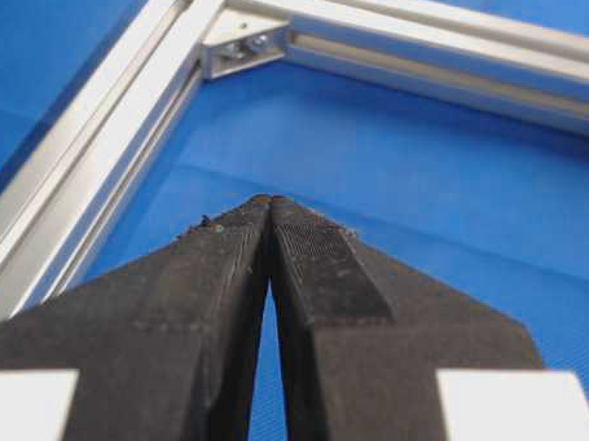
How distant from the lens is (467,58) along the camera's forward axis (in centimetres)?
34.0

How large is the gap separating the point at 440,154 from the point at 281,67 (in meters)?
0.080

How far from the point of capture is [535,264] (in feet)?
0.979

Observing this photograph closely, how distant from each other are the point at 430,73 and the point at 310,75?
5.1 cm

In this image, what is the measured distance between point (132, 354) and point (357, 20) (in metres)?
0.296

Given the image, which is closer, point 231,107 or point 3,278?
point 3,278

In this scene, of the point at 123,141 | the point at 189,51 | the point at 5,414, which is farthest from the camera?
the point at 189,51

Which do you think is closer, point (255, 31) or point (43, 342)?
point (43, 342)

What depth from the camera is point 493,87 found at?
34.5 cm

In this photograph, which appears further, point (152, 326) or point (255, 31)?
point (255, 31)

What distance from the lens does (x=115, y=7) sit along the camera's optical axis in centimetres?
37.8

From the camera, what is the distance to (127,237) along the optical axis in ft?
0.949

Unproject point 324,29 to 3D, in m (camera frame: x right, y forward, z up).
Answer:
(0.013, 0.349, 0.082)

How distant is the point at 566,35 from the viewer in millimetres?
347

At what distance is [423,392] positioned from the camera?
2.55 inches

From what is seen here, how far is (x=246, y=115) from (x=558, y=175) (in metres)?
0.126

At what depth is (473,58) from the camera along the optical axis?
1.112 ft

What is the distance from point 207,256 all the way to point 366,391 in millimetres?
38

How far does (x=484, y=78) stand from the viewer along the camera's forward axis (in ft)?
1.137

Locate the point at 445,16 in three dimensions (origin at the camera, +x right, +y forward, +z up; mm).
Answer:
(65, 351, 87)

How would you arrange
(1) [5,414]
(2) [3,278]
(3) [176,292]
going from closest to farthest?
(1) [5,414], (3) [176,292], (2) [3,278]

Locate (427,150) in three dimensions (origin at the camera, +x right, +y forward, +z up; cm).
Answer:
(5.3, 33.2, 2.8)

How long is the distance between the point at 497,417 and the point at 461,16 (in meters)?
0.312
